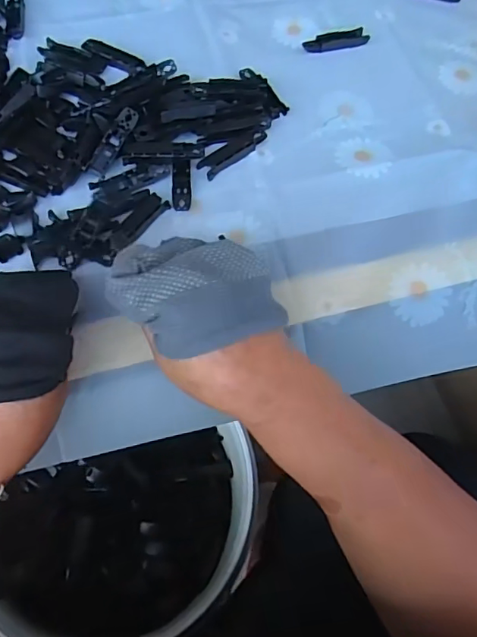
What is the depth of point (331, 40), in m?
0.50
